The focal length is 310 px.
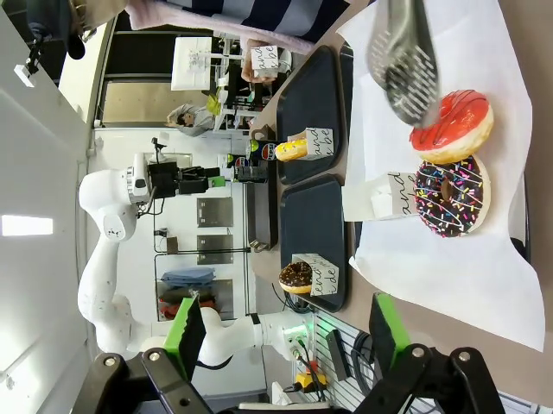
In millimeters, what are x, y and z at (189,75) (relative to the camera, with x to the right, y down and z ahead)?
(-828, -1305, 2689)

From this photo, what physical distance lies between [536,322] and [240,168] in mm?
860

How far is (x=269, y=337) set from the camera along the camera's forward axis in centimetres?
101.9

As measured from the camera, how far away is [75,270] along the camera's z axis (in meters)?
2.840

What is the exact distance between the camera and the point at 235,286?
11.765 feet

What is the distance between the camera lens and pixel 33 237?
208.9 centimetres

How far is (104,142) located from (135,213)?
10.549ft

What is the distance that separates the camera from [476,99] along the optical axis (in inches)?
8.67

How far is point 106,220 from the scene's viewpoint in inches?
24.74

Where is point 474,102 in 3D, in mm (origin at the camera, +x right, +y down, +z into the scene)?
(171, -96, 221)

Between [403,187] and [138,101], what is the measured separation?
3.825 meters

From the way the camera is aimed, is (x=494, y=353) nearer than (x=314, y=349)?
Yes

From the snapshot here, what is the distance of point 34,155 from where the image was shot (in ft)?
6.850

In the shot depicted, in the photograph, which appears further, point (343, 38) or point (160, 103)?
point (160, 103)

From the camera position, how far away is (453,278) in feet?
1.009

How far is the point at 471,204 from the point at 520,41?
17.7 cm

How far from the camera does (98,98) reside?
3269 mm

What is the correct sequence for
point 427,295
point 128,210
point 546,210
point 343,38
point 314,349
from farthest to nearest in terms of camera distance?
point 314,349
point 128,210
point 343,38
point 427,295
point 546,210

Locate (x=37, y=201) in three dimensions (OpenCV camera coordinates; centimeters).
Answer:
(-209.8, -10.3, 217.2)

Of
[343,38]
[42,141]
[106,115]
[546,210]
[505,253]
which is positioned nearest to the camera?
[546,210]

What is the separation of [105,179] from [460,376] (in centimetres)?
70.6

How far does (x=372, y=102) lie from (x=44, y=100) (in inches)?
114.69
